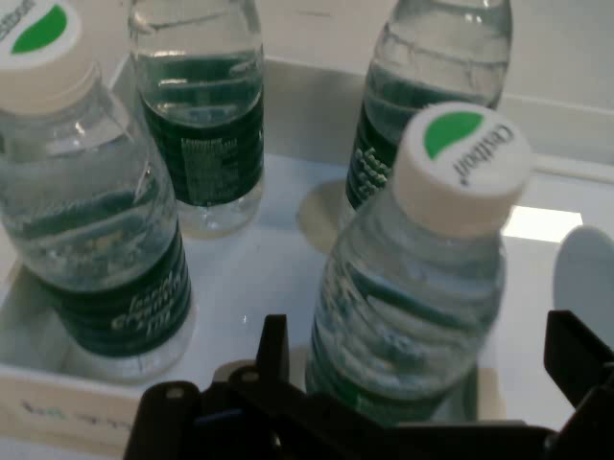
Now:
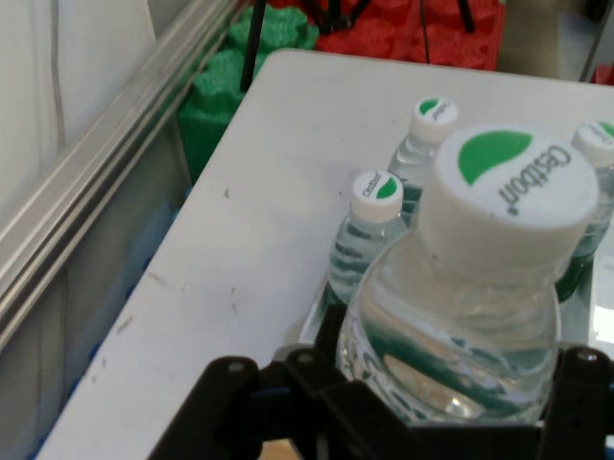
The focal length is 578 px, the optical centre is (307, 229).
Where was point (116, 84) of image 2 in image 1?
out of view
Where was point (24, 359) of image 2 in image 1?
out of view
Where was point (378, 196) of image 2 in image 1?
[22, 49]
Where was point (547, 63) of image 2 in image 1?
out of view
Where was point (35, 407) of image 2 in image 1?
out of view
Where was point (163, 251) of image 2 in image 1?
out of view
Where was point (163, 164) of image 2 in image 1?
out of view
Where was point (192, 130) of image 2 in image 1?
out of view
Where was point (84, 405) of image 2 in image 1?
out of view
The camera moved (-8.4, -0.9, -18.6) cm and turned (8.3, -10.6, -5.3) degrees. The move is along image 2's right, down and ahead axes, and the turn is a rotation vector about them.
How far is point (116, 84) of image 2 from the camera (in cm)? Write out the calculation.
In image 1: out of view, so can't triangulate
Depth by eye ~ 81.4 cm
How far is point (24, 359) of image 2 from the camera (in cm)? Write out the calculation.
In image 1: out of view, so can't triangulate
Depth by eye ~ 72.8 cm
